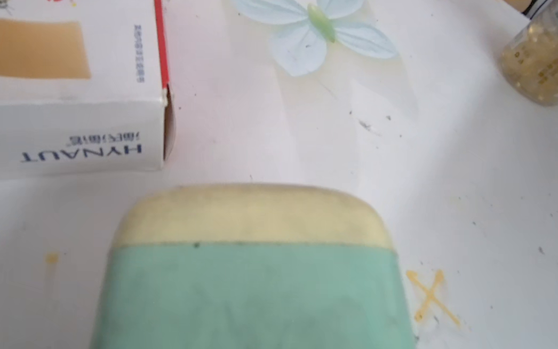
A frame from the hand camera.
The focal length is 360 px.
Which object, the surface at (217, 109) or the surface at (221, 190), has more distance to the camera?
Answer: The surface at (217, 109)
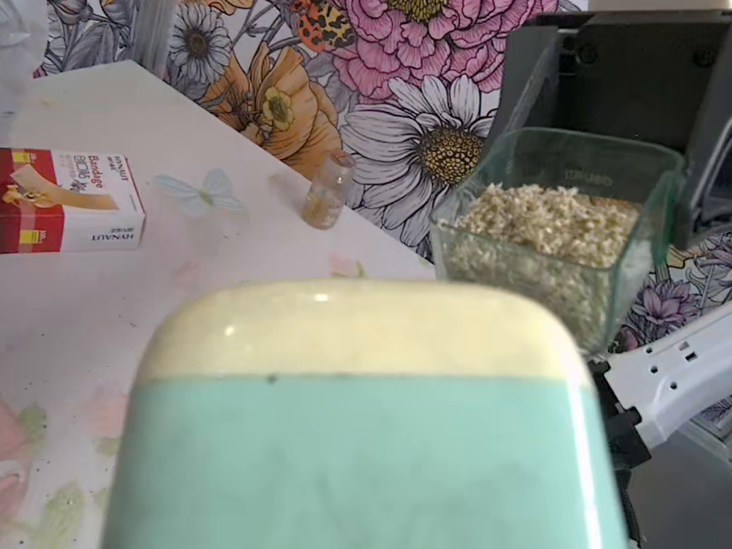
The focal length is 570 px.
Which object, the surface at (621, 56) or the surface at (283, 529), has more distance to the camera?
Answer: The surface at (621, 56)
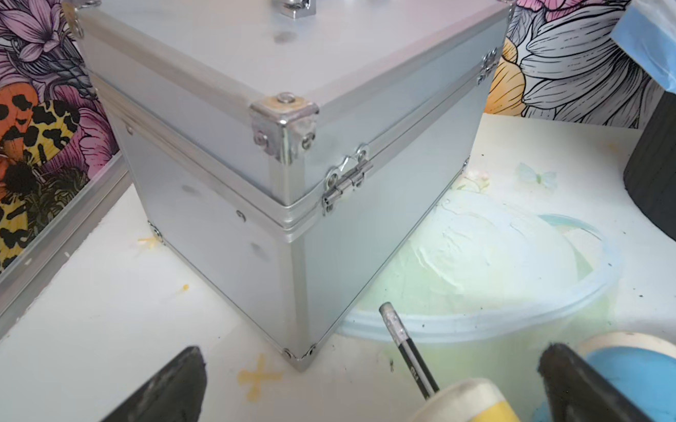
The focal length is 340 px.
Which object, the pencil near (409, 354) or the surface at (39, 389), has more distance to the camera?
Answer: The surface at (39, 389)
